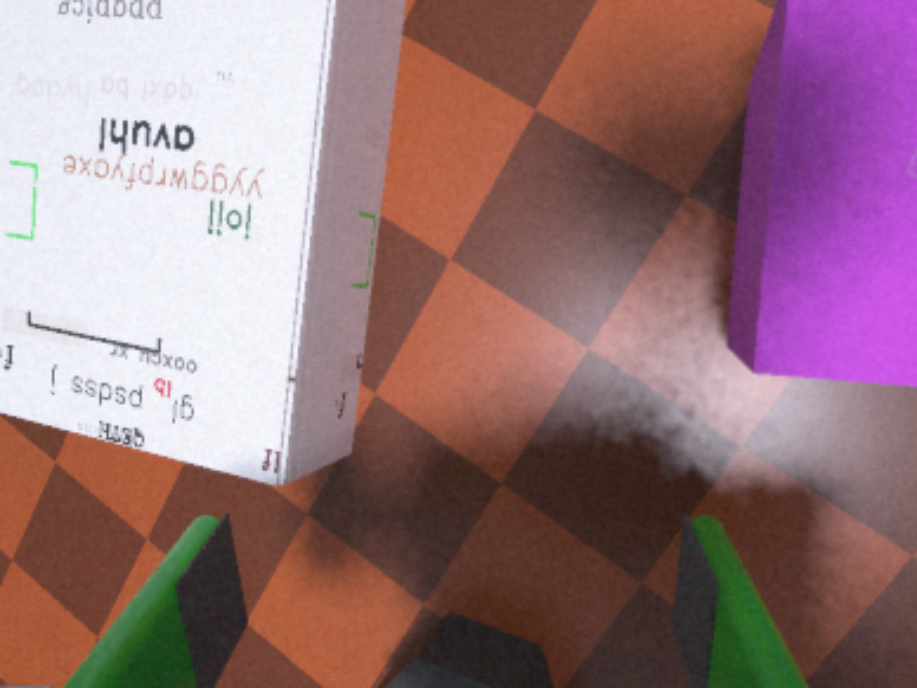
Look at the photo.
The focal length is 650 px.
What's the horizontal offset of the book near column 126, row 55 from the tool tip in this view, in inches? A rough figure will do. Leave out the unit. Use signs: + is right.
-3
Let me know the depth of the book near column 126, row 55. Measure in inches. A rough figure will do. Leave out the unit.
5
